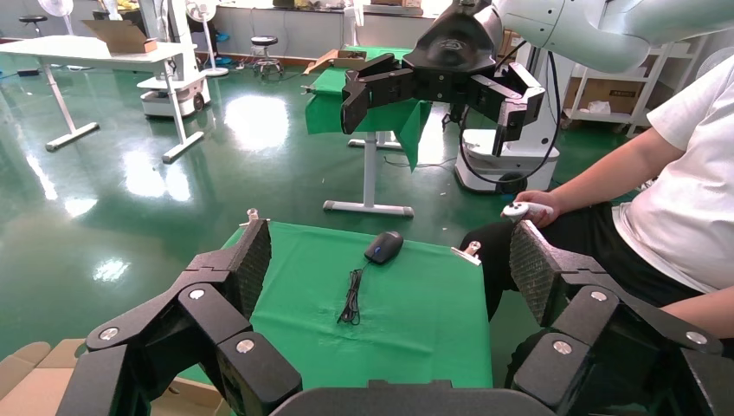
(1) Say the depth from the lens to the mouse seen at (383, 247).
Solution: 0.83 m.
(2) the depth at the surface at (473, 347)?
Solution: 0.65 m.
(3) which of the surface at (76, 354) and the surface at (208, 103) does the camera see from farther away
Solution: The surface at (208, 103).
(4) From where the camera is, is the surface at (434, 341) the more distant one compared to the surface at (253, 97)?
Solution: No.
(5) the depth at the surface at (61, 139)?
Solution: 2.78 m.
